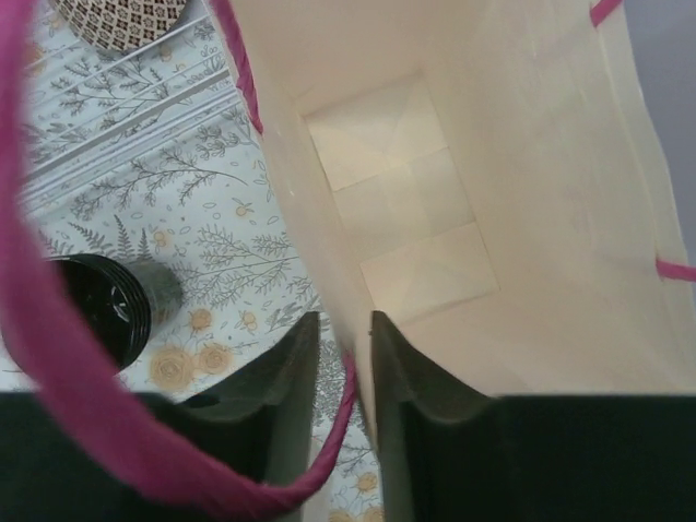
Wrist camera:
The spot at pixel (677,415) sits 0.033 m from the camera.
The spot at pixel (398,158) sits 0.378 m from the camera.
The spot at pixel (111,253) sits 0.388 m from the camera.
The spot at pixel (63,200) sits 0.384 m from the camera.
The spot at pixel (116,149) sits 0.379 m from the camera.
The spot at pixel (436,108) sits 0.372 m from the camera.
